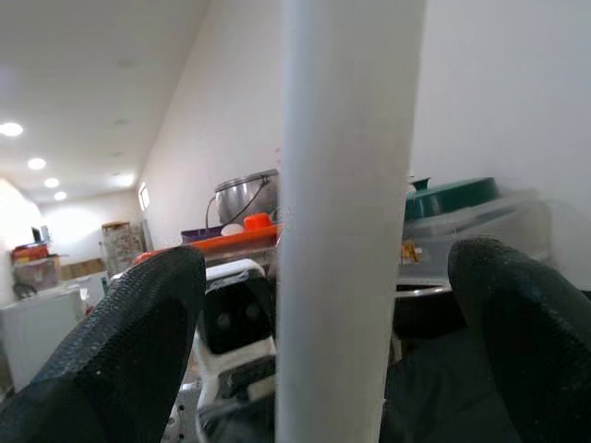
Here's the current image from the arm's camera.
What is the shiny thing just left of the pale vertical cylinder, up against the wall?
A metal pail with a handle

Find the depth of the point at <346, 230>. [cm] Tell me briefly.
The depth is 8.1cm.

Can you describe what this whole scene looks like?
A thick, pale vertical cylinder stands close to the camera between two dark gripper fingers. Behind it are assorted household items, including a metal pail and a clear container with a green lid, against a white wall. To the left, the room stretches back under a white ceiling with round lights.

